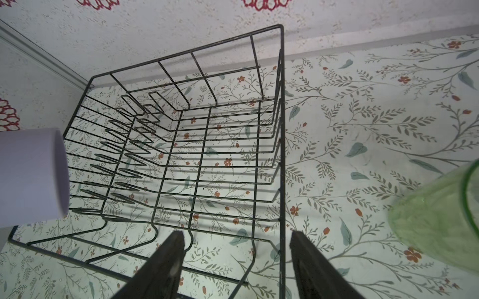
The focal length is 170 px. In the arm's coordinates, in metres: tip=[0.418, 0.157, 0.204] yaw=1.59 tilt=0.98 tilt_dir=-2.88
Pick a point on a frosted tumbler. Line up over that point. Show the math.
Frosted tumbler: pixel (433, 218)
Where the gripper would land: (278, 237)
Offset right in the image: about 0.134 m
Offset up in the image: about 0.012 m
Image right, in the arm's axes = (cos(yaw), sin(yaw)) = (cos(1.59), sin(1.59)) = (-0.019, 1.000)
Image up, in the arm's axes = (-sin(yaw), cos(yaw)) = (-1.000, -0.019)
Move = offset right * image right + offset up * image up = 0.134 * (-0.019, 1.000) + 0.012 * (-1.000, -0.019) = (-0.015, 0.134) m
New position = tip + move = (0.418, 0.157) + (-0.015, 0.134) = (0.403, 0.291) m
Distance to move = sqrt((-0.015)^2 + 0.134^2) = 0.135 m
Lined up to begin with (within 0.02 m)? 0.135 >= 0.02, so no
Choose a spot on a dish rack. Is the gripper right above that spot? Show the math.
Dish rack: pixel (175, 142)
Where the gripper would land: (278, 237)
Offset right in the image: about -0.214 m
Offset up in the image: about 0.187 m
Image right, in the arm's axes = (cos(yaw), sin(yaw)) = (cos(1.59), sin(1.59)) = (-0.019, 1.000)
Image up, in the arm's axes = (-sin(yaw), cos(yaw)) = (-1.000, -0.019)
Move = offset right * image right + offset up * image up = -0.214 * (-0.019, 1.000) + 0.187 * (-1.000, -0.019) = (-0.183, -0.218) m
New position = tip + move = (0.418, 0.157) + (-0.183, -0.218) = (0.235, -0.061) m
Distance to move = sqrt((-0.183)^2 + (-0.218)^2) = 0.285 m
Lined up (within 0.02 m)? 0.285 >= 0.02, so no
